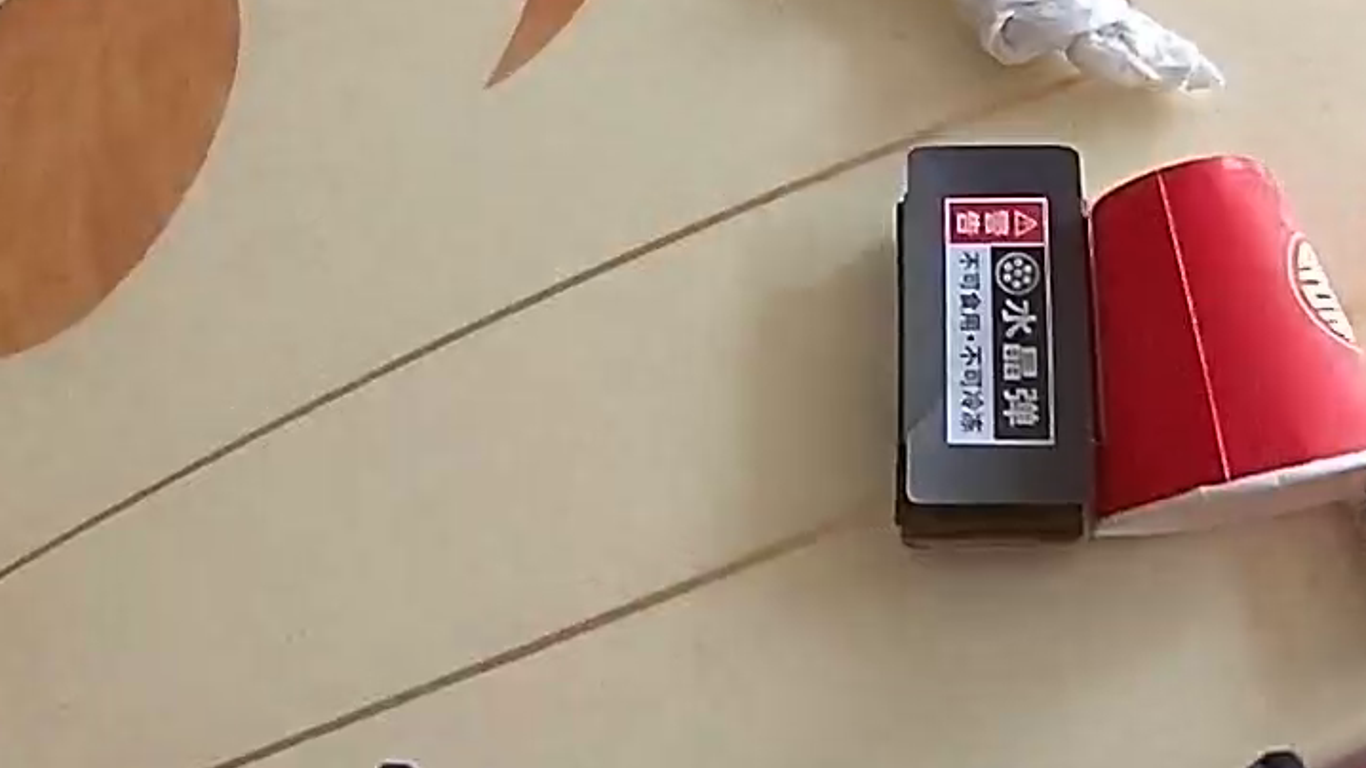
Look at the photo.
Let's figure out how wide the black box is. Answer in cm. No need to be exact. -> The black box has a width of 5 centimetres.
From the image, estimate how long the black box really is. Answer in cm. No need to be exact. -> The physical length of the black box comes to roughly 11 centimetres.
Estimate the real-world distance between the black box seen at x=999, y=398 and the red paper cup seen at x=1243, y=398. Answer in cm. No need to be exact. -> Taking depth into account, the black box seen at x=999, y=398 and the red paper cup seen at x=1243, y=398 are 7 centimetres apart.
